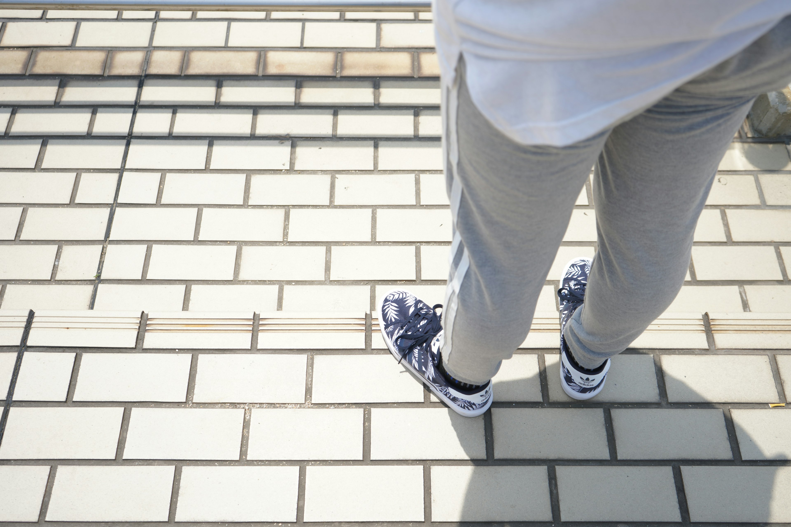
Query: For a 20 centimetres opening, is the sneaker at pixel (x=569, y=364) narrow enough? Write 1 for yes and 0 for no.
Result: 1
Query: How long do you think the beige tile at pixel (x=618, y=493) is?
Result: Approximately 19.9 centimetres
Query: distance camera the sneaker at pixel (x=569, y=364)
Result: Approximately 118.5 centimetres
